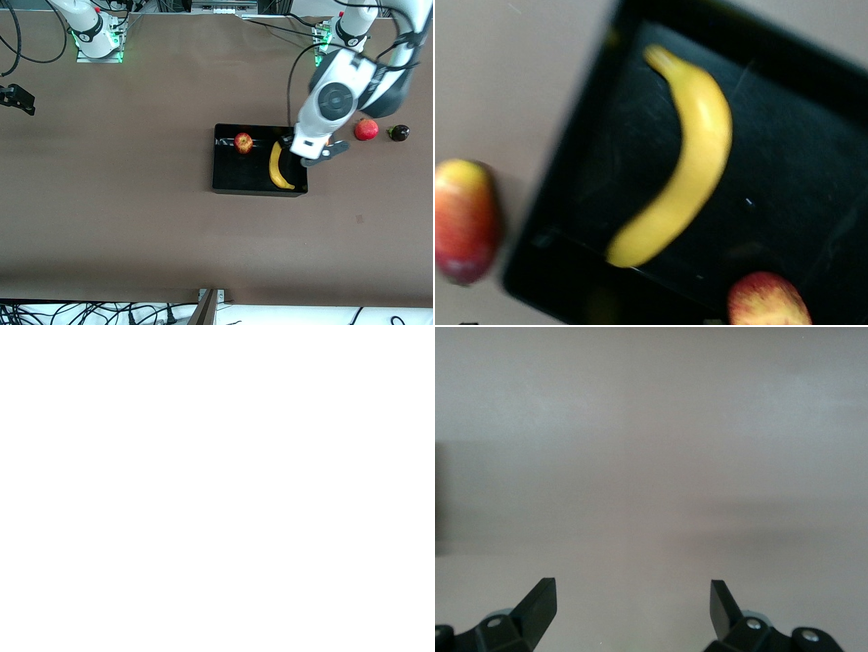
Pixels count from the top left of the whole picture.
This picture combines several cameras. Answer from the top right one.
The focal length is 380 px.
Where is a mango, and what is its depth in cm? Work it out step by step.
Pixel: (460, 220)
Endpoints: (449, 159), (476, 281)
Size in the image = √((476 − 449)² + (281 − 159)²) = 125 px
Actual size ≈ 11.5 cm
Depth = focal length × actual size / size in the image = 380 × 11.5 / 125 = 35.0 cm
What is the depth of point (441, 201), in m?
0.33
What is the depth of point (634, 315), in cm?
31.3
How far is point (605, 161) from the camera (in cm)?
34.3
